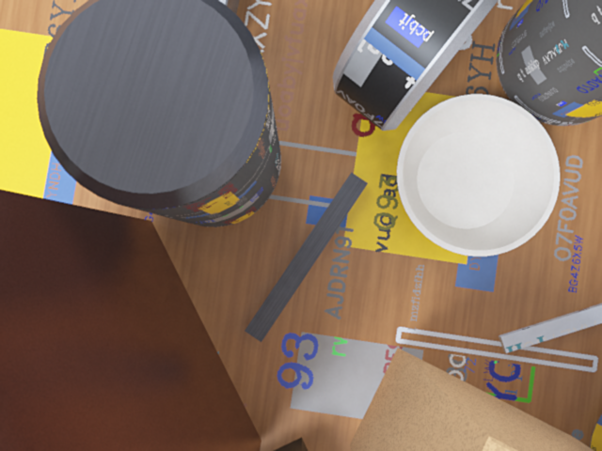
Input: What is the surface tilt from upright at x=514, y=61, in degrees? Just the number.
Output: 0
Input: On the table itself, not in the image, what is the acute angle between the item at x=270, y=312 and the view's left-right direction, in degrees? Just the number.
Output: 56
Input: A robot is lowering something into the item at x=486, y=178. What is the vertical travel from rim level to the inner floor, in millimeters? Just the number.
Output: 19
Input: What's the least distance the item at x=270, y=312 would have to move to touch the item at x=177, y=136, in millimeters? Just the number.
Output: 26
